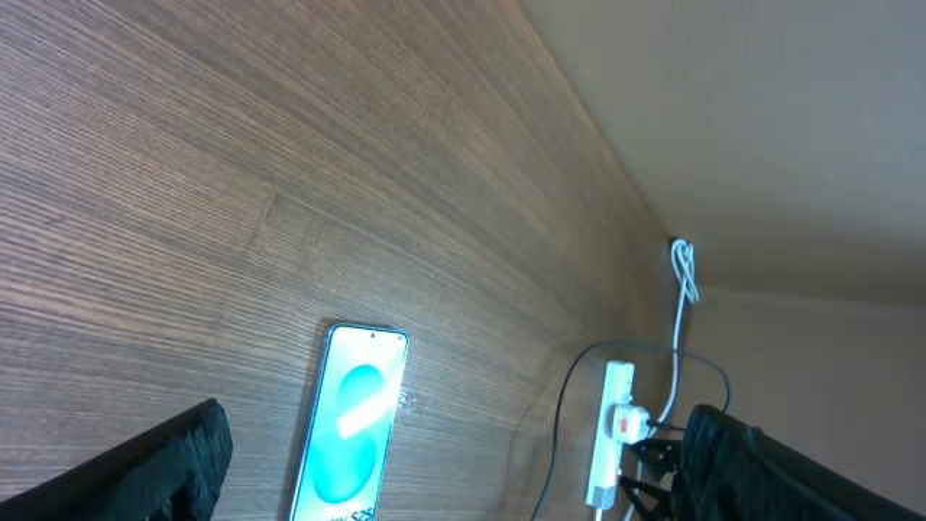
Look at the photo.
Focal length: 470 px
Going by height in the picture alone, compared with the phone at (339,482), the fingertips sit higher.
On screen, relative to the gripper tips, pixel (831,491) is lower.
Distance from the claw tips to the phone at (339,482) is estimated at 26.1 centimeters.
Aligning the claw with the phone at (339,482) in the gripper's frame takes 8.3 centimeters to the left and 20.0 centimeters down.
